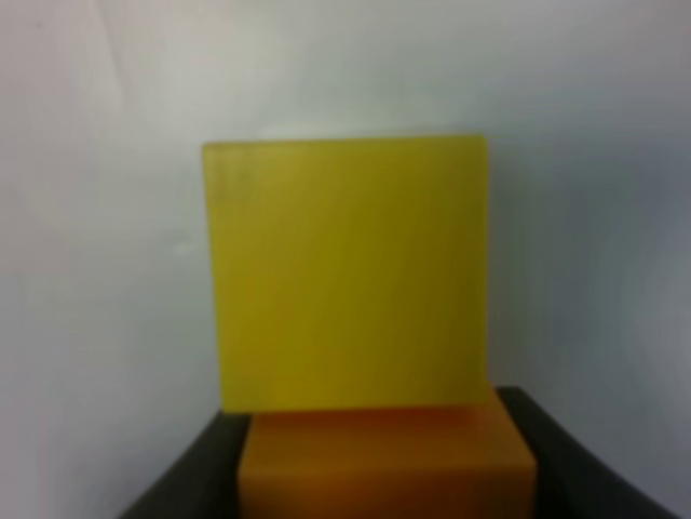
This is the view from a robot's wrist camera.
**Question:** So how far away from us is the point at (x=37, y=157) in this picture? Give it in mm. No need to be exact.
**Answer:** 129 millimeters

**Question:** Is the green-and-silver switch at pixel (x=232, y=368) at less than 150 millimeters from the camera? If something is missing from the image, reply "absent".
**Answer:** absent

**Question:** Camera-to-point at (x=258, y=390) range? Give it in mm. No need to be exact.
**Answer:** 98 millimeters

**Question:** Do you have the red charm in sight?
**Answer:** No

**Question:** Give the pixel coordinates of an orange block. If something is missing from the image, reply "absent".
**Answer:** (x=385, y=467)

